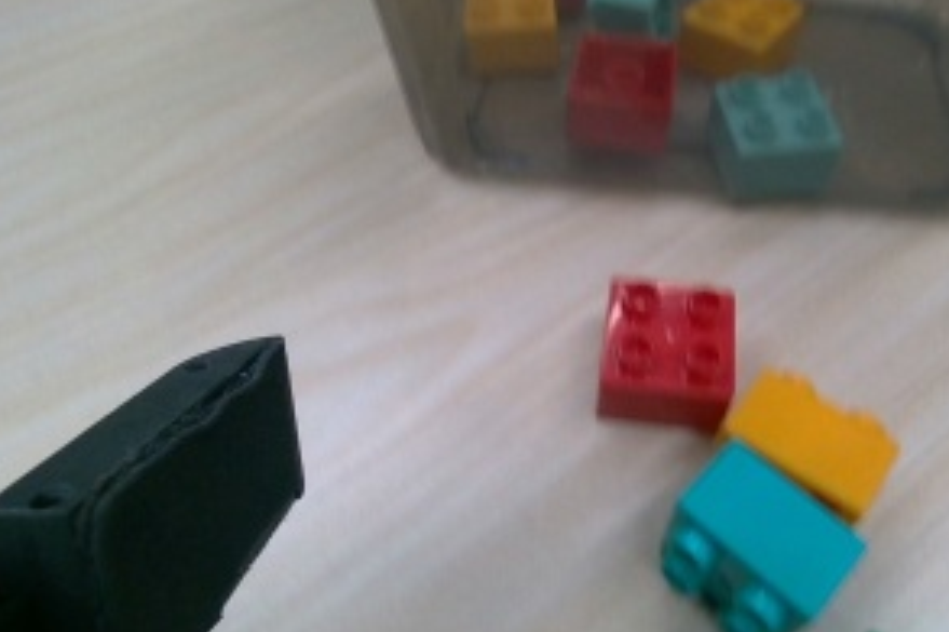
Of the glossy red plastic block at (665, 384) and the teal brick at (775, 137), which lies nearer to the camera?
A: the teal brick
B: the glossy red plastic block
B: the glossy red plastic block
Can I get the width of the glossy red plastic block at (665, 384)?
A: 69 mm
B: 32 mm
B: 32 mm
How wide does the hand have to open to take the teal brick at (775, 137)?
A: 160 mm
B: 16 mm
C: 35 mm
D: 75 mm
C: 35 mm
